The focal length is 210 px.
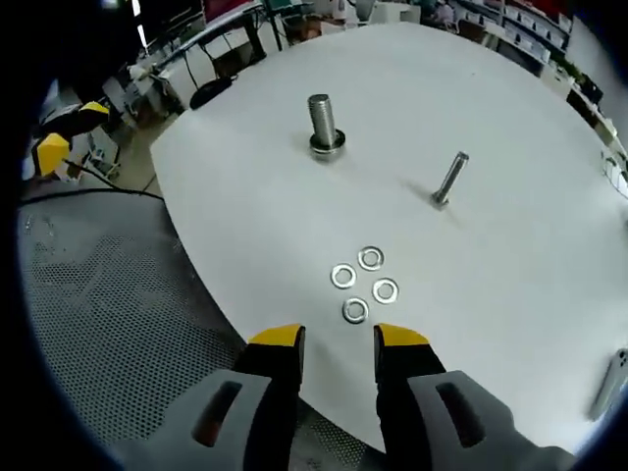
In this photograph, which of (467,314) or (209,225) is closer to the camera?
(467,314)

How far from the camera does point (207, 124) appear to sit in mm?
283

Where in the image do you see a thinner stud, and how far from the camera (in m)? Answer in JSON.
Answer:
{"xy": [448, 179], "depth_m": 0.133}

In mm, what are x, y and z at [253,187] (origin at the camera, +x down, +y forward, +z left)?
(-48, 200, 79)

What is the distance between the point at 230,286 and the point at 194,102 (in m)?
0.438

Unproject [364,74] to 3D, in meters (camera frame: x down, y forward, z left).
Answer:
(-0.277, 0.275, -0.058)

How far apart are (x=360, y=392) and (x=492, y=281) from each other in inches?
5.41

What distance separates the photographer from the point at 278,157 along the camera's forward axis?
21.2 cm

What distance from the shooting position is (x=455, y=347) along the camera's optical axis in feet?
0.390

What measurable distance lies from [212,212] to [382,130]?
0.209 m

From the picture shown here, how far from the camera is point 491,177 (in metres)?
0.169

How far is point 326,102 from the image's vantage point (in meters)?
0.144

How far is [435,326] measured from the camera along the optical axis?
12.9 cm

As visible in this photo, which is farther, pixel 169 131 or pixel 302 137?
pixel 169 131

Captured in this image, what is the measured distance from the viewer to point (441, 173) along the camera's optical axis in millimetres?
178

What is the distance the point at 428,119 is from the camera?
0.211m

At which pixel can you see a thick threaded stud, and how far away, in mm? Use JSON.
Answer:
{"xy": [323, 126], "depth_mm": 165}

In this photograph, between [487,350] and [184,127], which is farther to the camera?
[184,127]

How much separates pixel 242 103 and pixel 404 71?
29.7cm

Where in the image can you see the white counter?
(510, 255)
